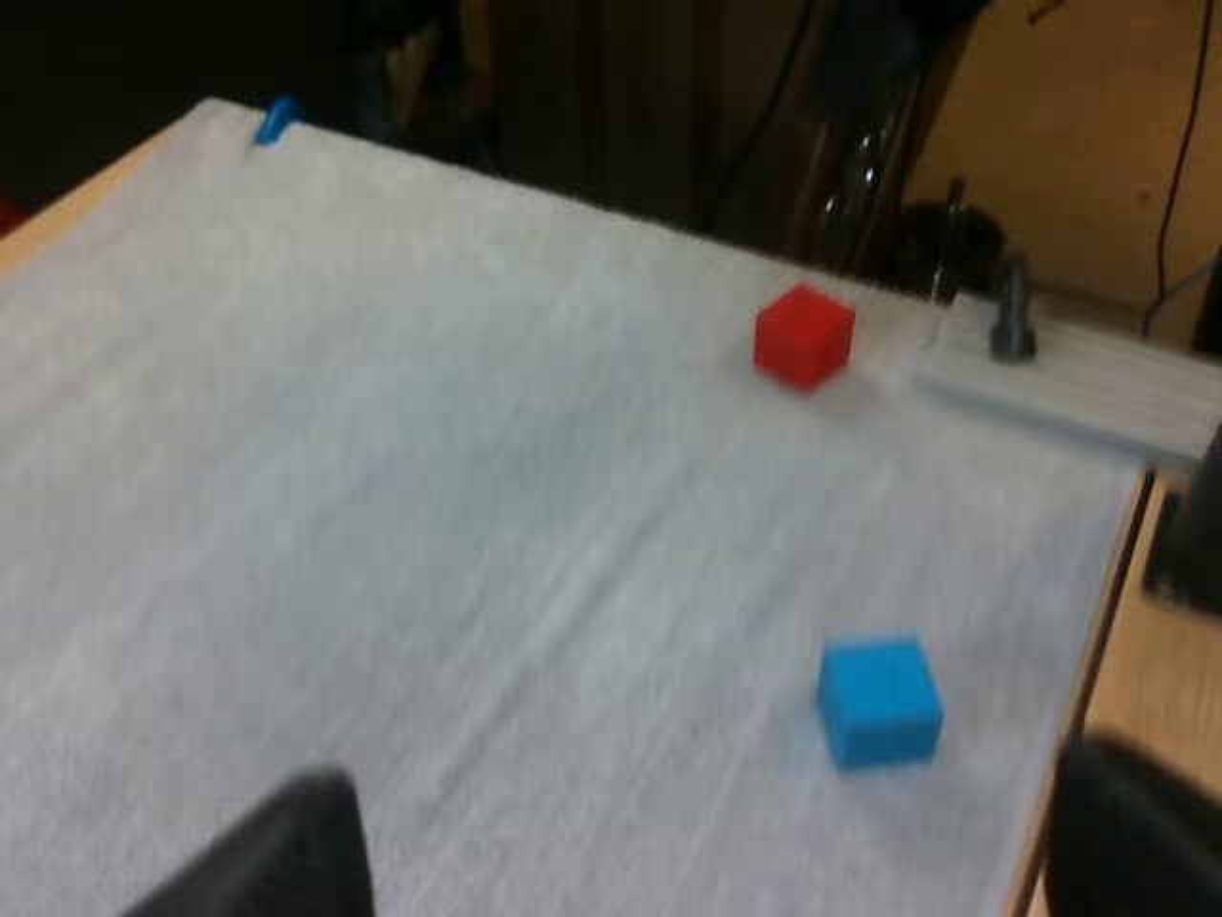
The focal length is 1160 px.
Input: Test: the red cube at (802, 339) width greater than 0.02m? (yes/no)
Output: yes
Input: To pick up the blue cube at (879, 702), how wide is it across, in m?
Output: 0.048m
